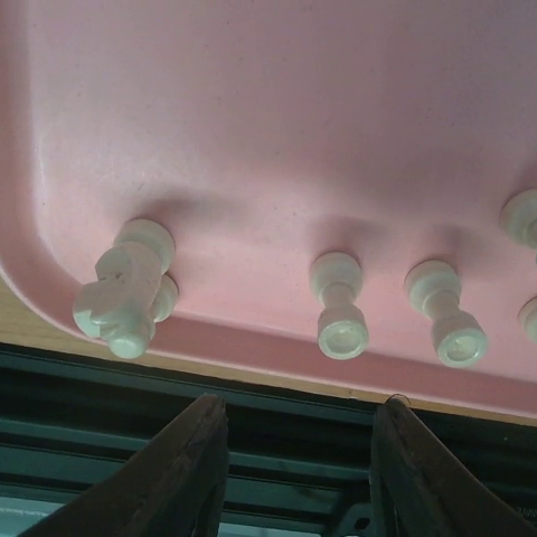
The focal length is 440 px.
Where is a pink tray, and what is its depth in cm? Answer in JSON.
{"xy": [284, 131], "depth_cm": 11.3}
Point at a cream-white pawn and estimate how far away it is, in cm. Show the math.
Location: (431, 285)
Opposite edges: (421, 263), (471, 364)
Span in pixels = sqrt((471 - 421)**2 + (364 - 263)**2) = 113 px
True span ~ 3.4 cm
Depth = focal length * true span / span in pixels = 440 * 3.4 / 113 = 13.2 cm
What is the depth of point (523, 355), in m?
0.157
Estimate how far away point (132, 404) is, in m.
0.179
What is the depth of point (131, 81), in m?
0.106
